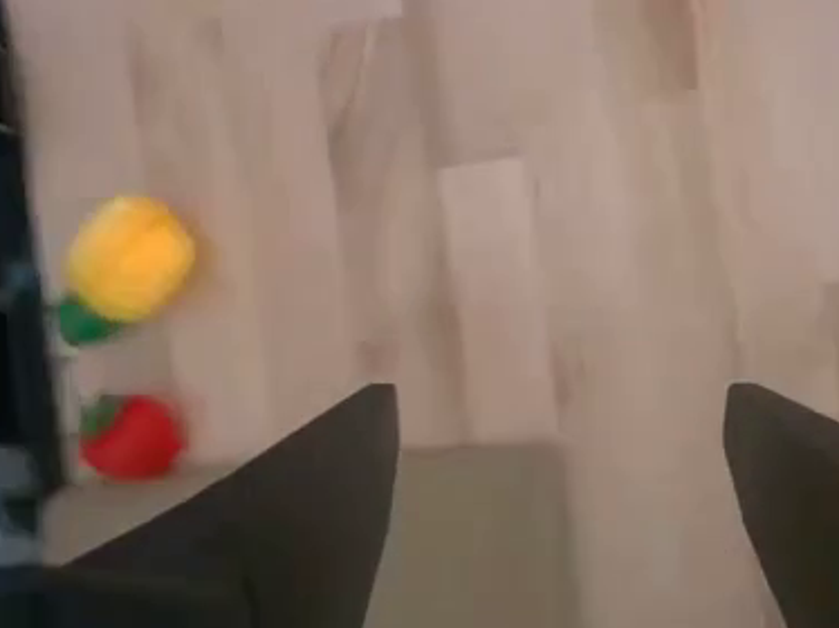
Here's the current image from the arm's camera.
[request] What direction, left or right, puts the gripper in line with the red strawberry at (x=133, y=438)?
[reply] Confirmed: left.
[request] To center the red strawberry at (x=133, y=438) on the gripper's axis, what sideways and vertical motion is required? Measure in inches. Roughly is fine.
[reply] Move 7 in left and 5 in down.
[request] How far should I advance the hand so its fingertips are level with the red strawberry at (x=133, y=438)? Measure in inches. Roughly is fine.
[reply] The red strawberry at (x=133, y=438) is 7 in ahead.
